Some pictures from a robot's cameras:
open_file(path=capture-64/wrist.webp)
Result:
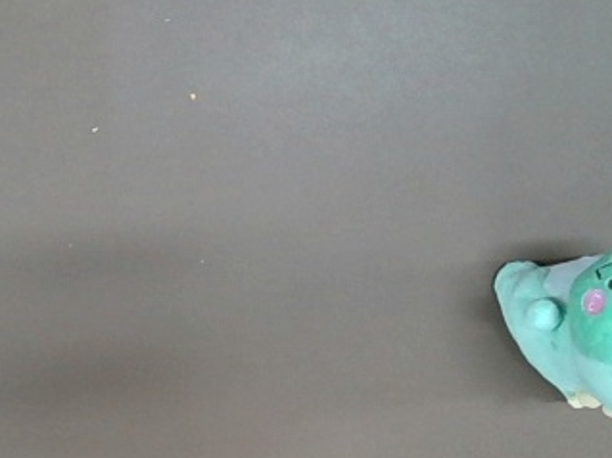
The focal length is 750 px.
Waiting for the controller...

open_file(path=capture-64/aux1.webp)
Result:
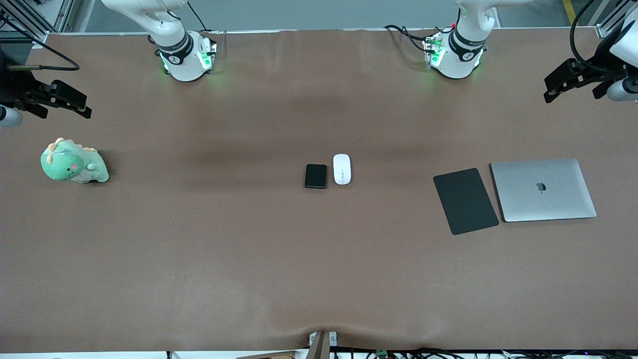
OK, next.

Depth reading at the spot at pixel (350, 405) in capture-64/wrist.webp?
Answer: around 64.9 cm
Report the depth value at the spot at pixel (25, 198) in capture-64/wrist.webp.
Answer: around 59.5 cm
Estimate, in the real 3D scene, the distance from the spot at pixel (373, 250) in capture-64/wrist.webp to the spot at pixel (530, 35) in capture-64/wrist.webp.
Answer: around 20.6 cm
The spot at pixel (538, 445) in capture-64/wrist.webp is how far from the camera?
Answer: around 67.2 cm
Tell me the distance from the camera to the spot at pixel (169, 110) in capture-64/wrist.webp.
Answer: around 59.8 cm
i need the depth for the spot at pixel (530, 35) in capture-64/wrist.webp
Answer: around 62.1 cm
